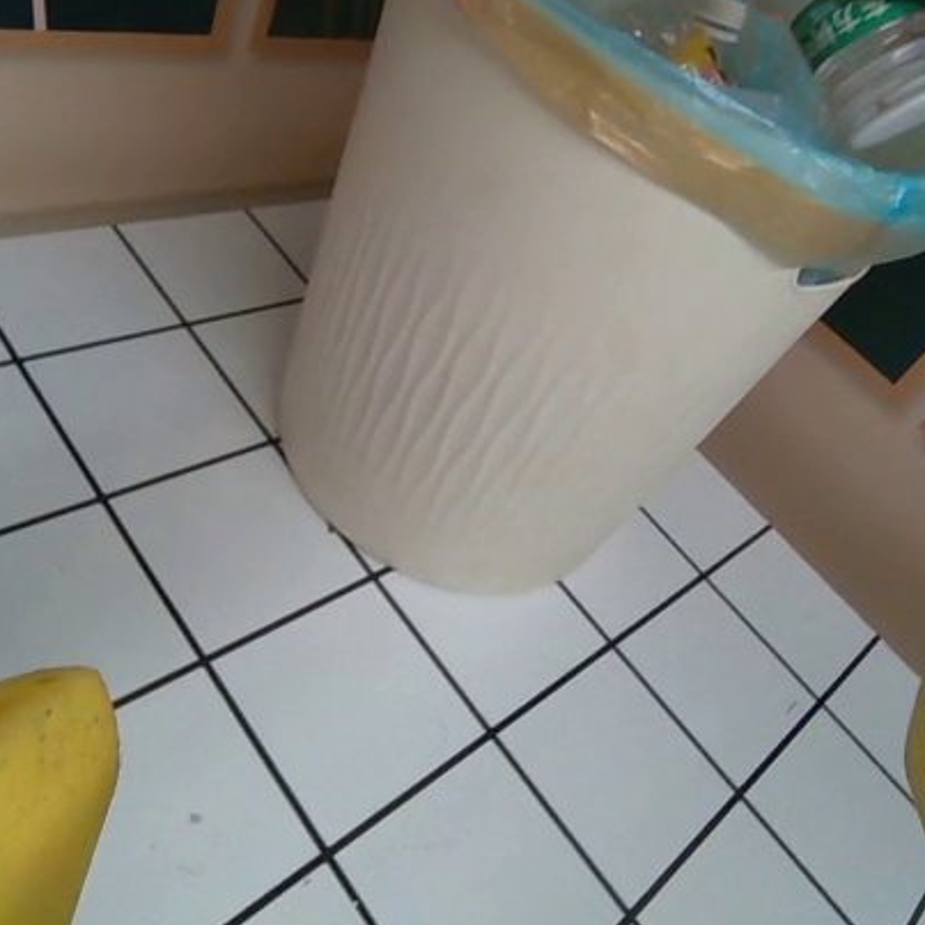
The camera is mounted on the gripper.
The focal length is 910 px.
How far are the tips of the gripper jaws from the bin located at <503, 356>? 29 cm, roughly.
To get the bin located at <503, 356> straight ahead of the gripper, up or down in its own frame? The gripper should go down.
